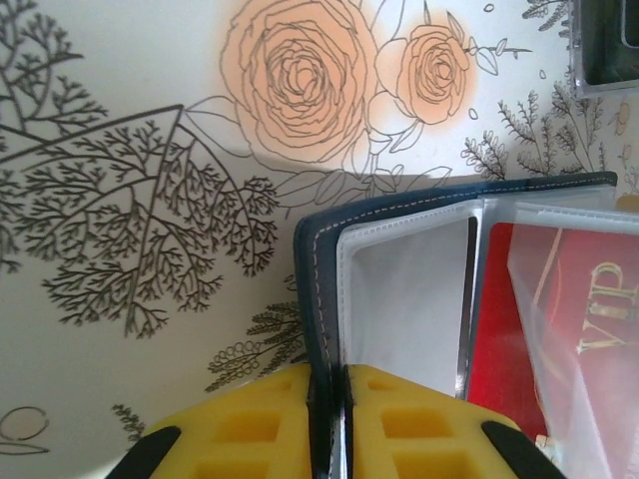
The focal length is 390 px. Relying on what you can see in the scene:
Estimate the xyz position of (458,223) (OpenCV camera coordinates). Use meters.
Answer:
(0.041, -0.005, 0.116)

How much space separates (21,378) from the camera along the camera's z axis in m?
0.07

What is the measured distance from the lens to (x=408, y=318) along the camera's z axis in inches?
4.40

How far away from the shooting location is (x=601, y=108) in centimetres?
16.0

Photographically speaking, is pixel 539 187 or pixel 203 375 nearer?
pixel 203 375

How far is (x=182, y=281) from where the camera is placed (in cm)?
8.4

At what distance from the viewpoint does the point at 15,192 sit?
6.5 cm

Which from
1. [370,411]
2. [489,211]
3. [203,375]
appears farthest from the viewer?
[489,211]

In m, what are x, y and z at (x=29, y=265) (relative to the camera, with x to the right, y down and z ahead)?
(-0.052, 0.005, 0.069)

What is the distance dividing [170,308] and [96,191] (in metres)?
0.03

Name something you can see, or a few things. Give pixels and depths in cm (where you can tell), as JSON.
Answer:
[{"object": "raised clear leaf", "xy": [574, 330]}, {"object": "red card", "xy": [509, 330], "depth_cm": 13.0}]

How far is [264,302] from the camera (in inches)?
3.77

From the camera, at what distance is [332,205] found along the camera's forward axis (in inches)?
3.94

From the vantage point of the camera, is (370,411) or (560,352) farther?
(560,352)

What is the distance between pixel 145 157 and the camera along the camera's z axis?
7.4 cm

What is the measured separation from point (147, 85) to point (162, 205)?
23 millimetres

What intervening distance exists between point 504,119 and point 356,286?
0.263ft
